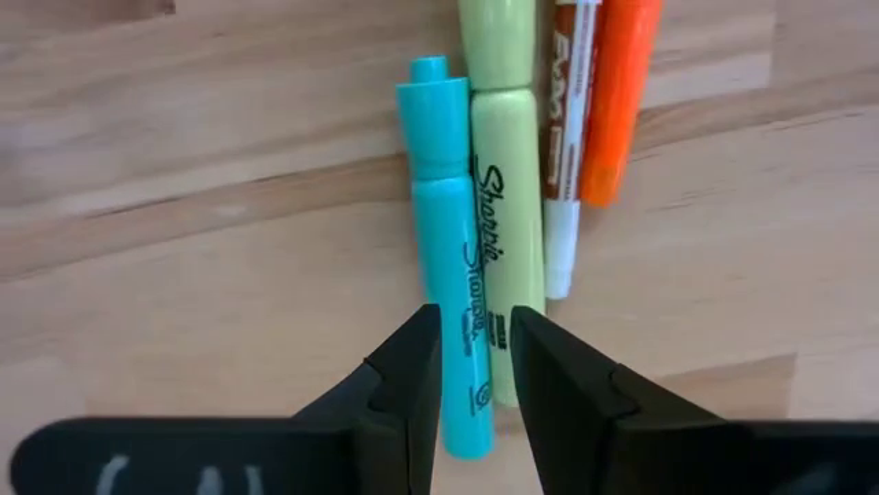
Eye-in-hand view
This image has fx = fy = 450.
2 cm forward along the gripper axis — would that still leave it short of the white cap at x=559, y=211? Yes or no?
Yes
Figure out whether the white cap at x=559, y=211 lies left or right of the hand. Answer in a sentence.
The white cap at x=559, y=211 lies to the gripper's right.
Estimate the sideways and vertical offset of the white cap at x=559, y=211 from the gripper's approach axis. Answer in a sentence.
It's 2.4 cm to the right and 2.2 cm up.
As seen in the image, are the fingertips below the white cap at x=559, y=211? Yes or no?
Yes.
